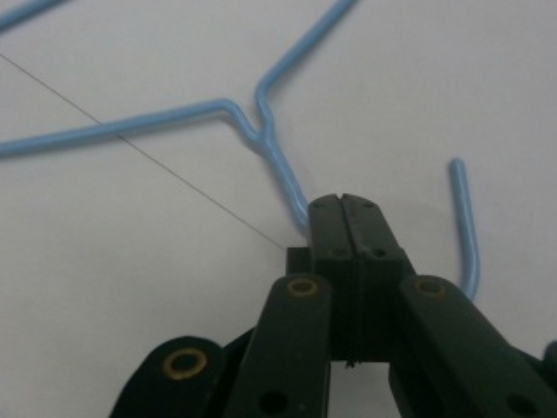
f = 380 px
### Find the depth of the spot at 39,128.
~155mm

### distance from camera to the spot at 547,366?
~54mm

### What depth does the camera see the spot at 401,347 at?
~70mm

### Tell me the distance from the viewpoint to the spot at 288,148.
~135mm

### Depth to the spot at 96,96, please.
~155mm

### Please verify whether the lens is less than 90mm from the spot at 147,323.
no

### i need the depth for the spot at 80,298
~131mm

